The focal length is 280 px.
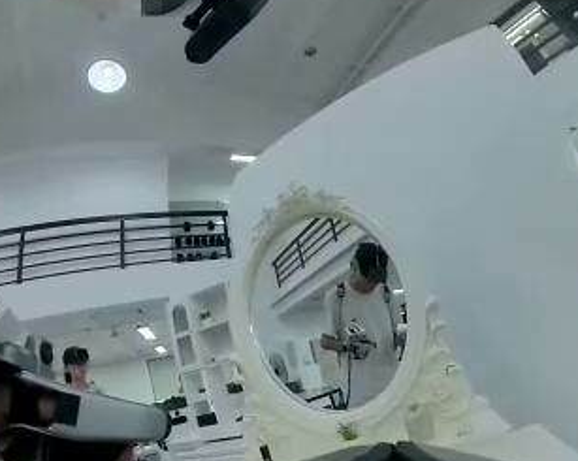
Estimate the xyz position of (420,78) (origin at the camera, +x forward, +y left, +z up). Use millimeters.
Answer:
(1028, -468, 632)

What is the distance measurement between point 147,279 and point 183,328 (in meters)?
1.724

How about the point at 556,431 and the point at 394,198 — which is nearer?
the point at 556,431

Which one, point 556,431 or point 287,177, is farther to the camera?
point 287,177

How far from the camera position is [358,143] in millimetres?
1307

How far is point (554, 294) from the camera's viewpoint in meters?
0.514

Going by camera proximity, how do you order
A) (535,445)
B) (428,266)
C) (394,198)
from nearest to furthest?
(535,445)
(428,266)
(394,198)

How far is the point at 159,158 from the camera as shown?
16.083ft

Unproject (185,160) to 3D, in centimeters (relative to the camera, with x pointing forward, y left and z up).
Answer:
(505.8, 173.7, 117.1)

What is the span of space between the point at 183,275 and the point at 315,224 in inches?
137.29

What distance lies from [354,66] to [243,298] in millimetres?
5026

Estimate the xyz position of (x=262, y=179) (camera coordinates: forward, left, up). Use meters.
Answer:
(2.332, 0.207, 0.390)

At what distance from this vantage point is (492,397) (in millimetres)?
583

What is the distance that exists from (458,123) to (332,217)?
21.65 inches

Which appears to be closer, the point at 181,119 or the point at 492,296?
the point at 492,296

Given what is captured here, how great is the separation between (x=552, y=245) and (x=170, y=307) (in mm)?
2753

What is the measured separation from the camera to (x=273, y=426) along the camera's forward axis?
2.241ft

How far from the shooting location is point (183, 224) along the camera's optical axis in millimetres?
4561

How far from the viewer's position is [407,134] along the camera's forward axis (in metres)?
1.049

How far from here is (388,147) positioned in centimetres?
112.8

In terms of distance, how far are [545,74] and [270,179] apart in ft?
7.633

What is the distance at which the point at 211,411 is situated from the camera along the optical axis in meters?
2.127

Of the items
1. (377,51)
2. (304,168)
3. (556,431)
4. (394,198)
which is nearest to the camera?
(556,431)
